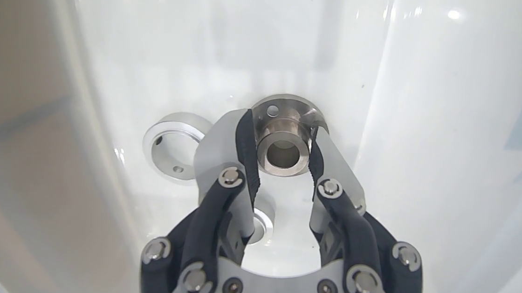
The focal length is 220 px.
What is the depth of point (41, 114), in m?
0.11
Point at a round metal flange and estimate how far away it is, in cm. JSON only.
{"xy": [284, 119], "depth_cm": 13.0}
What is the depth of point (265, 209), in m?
0.17
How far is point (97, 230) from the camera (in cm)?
14.8
